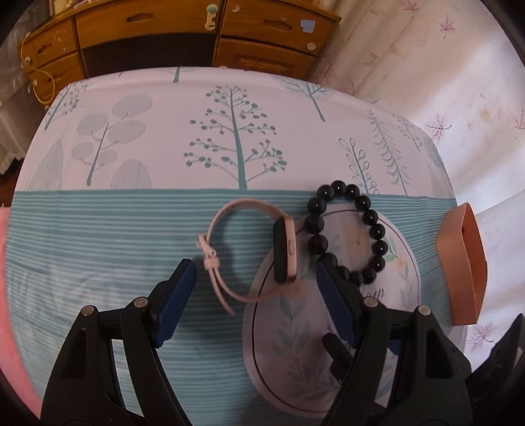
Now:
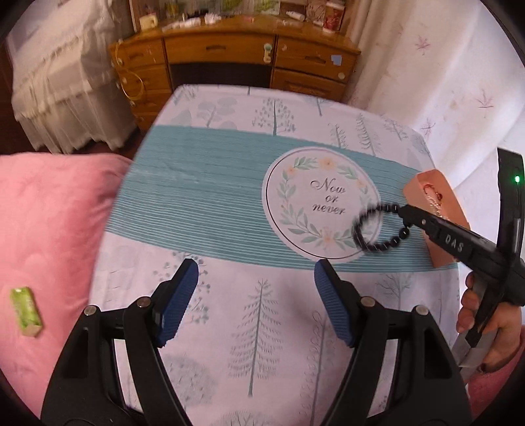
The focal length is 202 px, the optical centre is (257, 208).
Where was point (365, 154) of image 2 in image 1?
[397, 196]
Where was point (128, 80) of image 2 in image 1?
[38, 81]
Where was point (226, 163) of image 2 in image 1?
hidden
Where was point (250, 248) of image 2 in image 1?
out of view
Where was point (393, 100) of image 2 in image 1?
[395, 86]
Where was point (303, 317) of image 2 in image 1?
out of view
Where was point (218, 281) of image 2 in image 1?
out of view
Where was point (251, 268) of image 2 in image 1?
out of view
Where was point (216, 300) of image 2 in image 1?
out of view
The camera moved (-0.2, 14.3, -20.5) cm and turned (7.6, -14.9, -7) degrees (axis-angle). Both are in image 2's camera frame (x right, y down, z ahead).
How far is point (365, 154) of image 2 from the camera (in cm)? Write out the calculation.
In image 1: (397, 196)
Lens distortion: too large to triangulate
Depth by eye ≈ 35.6 cm
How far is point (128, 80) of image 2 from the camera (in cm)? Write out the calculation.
In image 1: (38, 81)
Lens distortion: too large to triangulate
Depth by eye ≈ 79.7 cm
